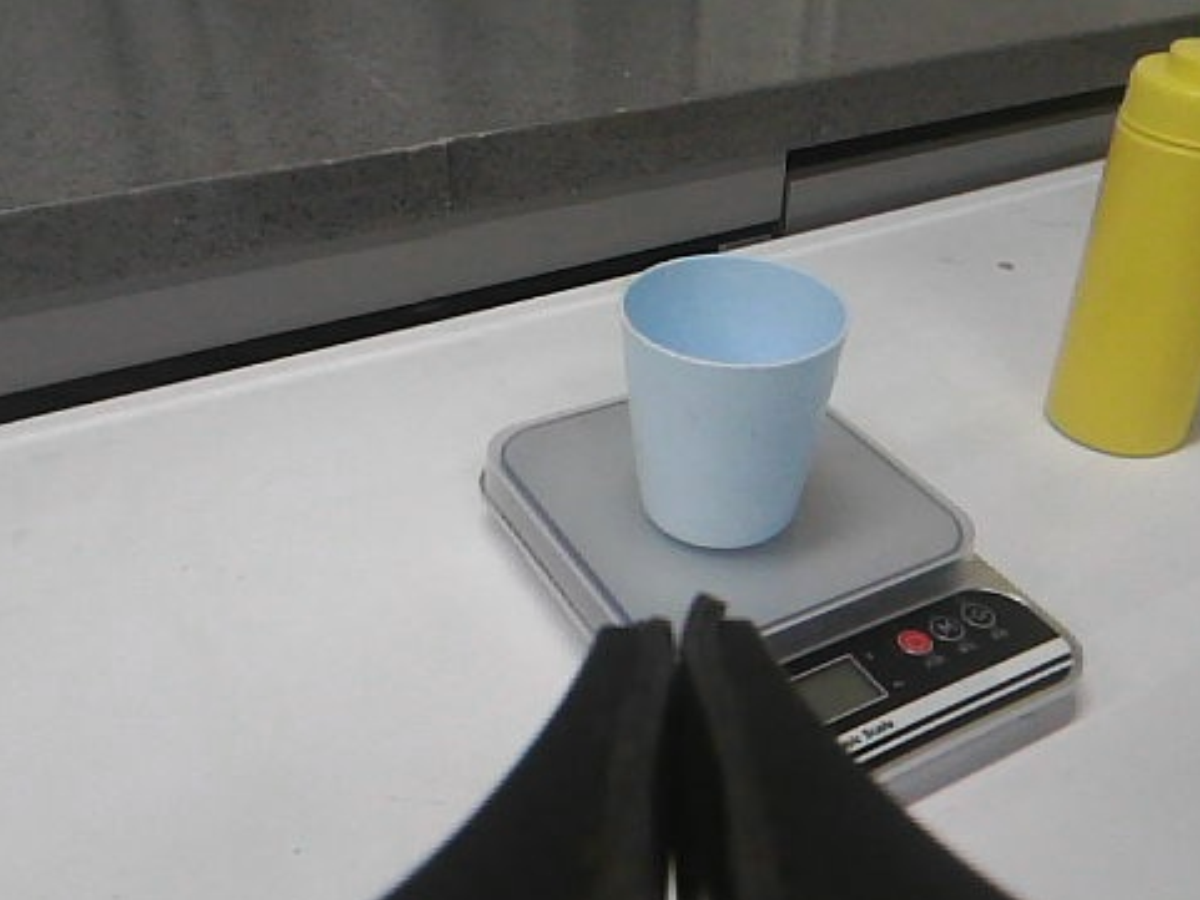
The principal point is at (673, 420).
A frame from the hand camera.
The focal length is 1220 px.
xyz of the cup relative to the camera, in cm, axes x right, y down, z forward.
1.7, -0.7, 37.8
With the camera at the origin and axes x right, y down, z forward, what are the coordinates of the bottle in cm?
19.9, -7.2, 49.7
